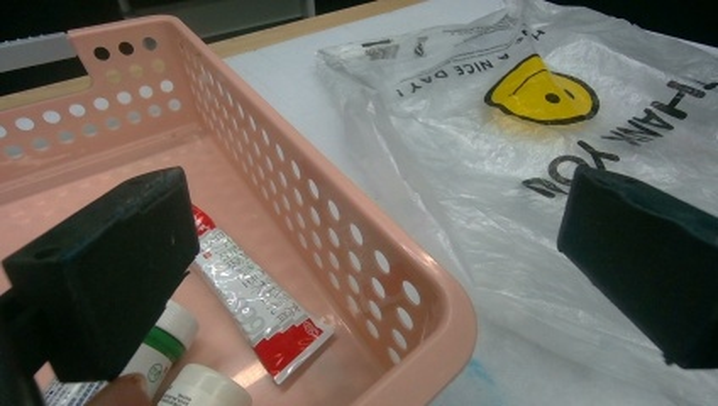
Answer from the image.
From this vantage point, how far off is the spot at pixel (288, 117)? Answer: 12.3 inches
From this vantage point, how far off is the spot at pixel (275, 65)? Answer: 15.1 inches
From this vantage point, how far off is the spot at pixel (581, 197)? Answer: 3.0 inches
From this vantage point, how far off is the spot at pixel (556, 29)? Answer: 17.0 inches
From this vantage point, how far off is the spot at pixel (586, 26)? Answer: 17.1 inches
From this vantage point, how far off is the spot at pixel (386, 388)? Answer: 3.3 inches
